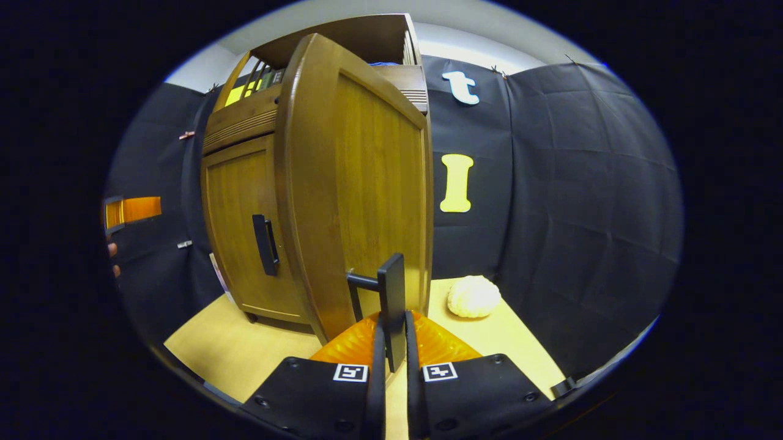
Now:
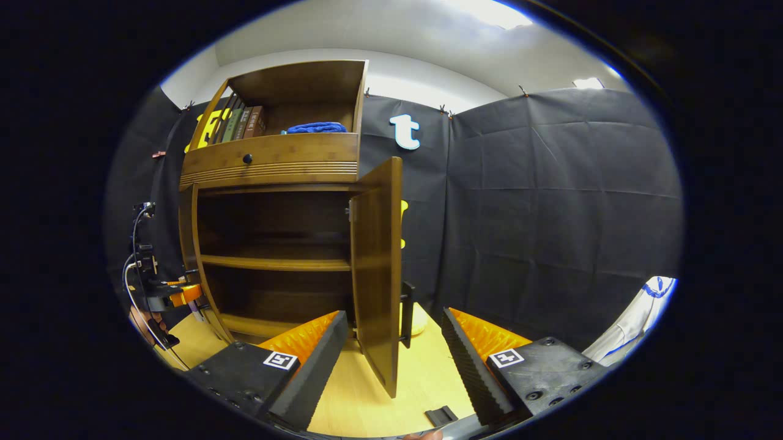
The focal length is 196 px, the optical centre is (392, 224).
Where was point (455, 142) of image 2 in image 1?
[515, 100]
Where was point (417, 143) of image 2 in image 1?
[476, 98]
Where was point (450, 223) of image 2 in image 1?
[519, 187]
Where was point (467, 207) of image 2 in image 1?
[538, 169]
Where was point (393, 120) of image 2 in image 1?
[445, 75]
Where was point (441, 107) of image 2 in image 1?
[494, 68]
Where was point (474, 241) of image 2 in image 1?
[547, 207]
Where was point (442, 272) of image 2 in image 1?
[509, 243]
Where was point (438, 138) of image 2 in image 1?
[496, 95]
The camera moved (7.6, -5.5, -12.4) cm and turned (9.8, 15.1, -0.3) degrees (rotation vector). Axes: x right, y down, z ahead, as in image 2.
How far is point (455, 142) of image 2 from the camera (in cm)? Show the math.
Match in image 1: (515, 100)
Lens distortion: too large to triangulate
Estimated depth ≈ 122.7 cm
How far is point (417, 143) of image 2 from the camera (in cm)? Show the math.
Match in image 1: (476, 98)
Lens distortion: too large to triangulate
Estimated depth ≈ 116.1 cm
